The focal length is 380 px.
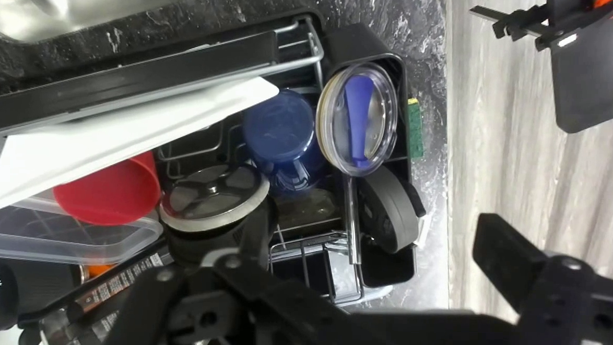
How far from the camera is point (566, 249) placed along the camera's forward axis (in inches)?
83.50

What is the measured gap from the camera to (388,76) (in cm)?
30.5

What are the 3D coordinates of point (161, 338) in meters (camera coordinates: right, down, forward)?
(-0.032, 0.037, 0.083)

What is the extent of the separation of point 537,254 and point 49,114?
1.110ft

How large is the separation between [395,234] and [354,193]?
0.157 ft

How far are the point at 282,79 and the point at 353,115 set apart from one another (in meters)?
0.062

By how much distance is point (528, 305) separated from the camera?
0.296 ft

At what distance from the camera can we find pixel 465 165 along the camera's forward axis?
5.728 ft

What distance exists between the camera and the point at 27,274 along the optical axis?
38.7 centimetres

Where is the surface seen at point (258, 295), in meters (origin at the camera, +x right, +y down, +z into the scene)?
(-0.012, 0.030, 0.093)

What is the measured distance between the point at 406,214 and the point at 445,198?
30.6cm

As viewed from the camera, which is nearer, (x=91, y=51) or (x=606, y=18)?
(x=91, y=51)

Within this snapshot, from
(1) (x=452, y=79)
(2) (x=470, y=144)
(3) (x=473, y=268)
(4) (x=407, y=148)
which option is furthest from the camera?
(3) (x=473, y=268)

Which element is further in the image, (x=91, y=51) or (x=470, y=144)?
(x=470, y=144)

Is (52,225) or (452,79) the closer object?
(52,225)

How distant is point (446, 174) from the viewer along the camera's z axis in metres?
0.559

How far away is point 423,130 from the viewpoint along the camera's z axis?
0.513 m

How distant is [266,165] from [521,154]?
5.688ft

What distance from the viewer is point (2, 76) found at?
1.448 feet

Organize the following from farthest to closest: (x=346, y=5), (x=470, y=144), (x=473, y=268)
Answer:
(x=473, y=268), (x=470, y=144), (x=346, y=5)

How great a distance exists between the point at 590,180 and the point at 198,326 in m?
2.225

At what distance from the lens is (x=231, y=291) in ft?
0.347

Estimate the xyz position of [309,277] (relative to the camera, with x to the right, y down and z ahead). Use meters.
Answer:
(0.004, 0.132, 0.478)
